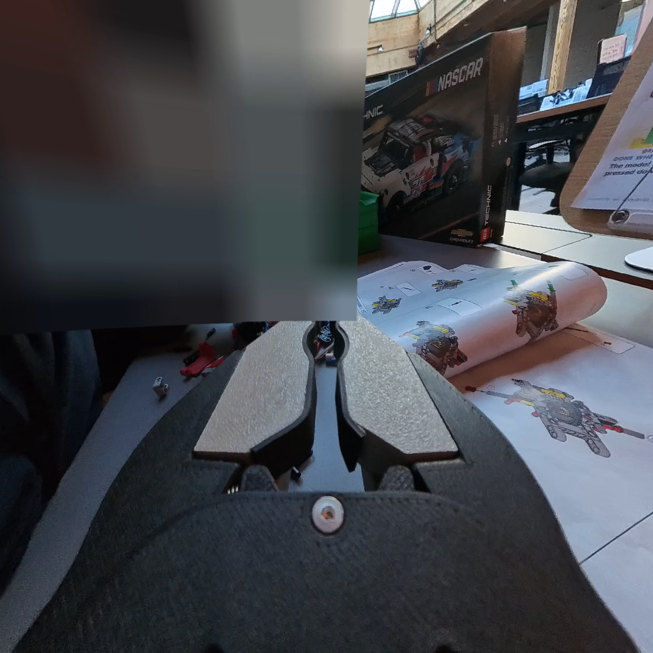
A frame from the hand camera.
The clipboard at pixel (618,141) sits eleven inches from the camera.
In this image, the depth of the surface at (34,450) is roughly nine inches.
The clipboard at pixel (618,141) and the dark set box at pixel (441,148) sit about nine inches from each other.
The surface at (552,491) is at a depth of six inches.
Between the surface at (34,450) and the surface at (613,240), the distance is twenty-seven inches.
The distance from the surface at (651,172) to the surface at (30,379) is twenty-two inches.
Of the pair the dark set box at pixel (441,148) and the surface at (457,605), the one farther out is the dark set box at pixel (441,148).
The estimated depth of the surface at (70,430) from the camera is ten inches.
